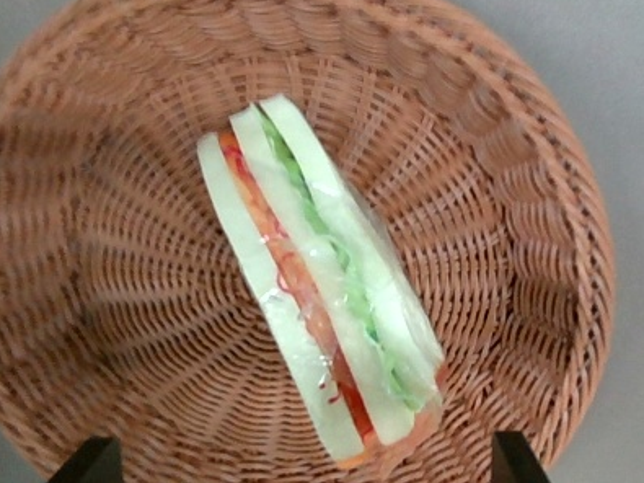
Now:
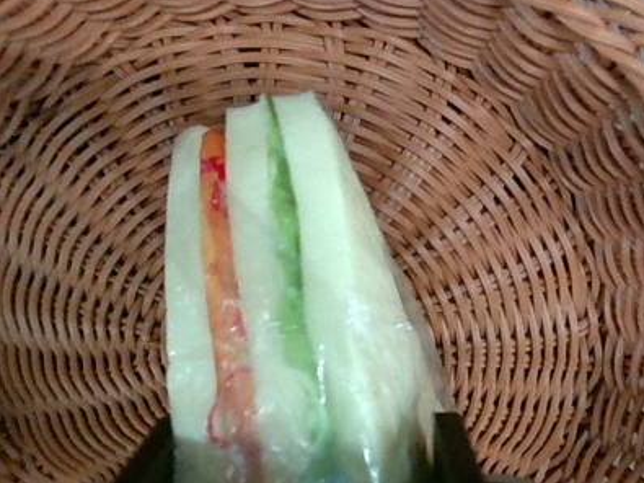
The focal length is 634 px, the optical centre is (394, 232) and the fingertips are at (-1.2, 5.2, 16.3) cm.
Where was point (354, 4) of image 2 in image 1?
[300, 37]
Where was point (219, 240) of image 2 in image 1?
[250, 188]
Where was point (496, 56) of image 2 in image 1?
[397, 60]
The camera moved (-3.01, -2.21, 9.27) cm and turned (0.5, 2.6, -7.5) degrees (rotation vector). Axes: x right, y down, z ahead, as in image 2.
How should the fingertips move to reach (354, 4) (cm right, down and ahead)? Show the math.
In image 1: (300, 37)
Lens distortion: small
With the camera's turn undone = (300, 37) rotated by (-0.5, -2.6, 7.5) degrees = (297, 29)
Shift in x = 297 - 354 = -57 px
Pixels from centre = 297 - 394 = -97 px
Depth = (focal length × move right - pixels from centre × move ahead) / shift = (634 × (-3.01) - (-97) × 9.27) / (-57) = (-1908.34 - (-899.19)) / (-57) = -1009.15 / (-57) = 17.7 cm
Right of the camera = (x - centre x) × depth / focal length = (354 - 394) × 17.7 / 634 = -1.1 cm
Down from the camera = (y - centre y) × depth / focal length = (4 - 232) × 17.7 / 634 = -6.4 cm
From the fingertips = (right, down, depth) - fingertips = (-1.1, -6.4, 17.7) - (-1.2, 5.2, 16.3) = (0.1, -11.6, 1.4) cm
If I closed now, would that point be between the fingertips? no
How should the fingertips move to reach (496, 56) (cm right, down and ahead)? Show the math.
In image 1: (397, 60)
Lens distortion: small
With the camera's turn undone = (397, 60) rotated by (-0.5, -2.6, 7.5) degrees = (390, 66)
Shift in x = 390 - 496 = -106 px
Pixels from centre = 390 - 394 = -4 px
Depth = (focal length × move right - pixels from centre × move ahead) / shift = (634 × (-3.01) - (-4) × 9.27) / (-106) = (-1908.34 - (-37.08)) / (-106) = -1871.26 / (-106) = 17.7 cm
Right of the camera = (x - centre x) × depth / focal length = (496 - 394) × 17.7 / 634 = 2.8 cm
Down from the camera = (y - centre y) × depth / focal length = (56 - 232) × 17.7 / 634 = -4.9 cm
From the fingertips = (right, down, depth) - fingertips = (2.8, -4.9, 17.7) - (-1.2, 5.2, 16.3) = (4.0, -10.1, 1.4) cm
If I closed now, would that point be between the fingertips? no
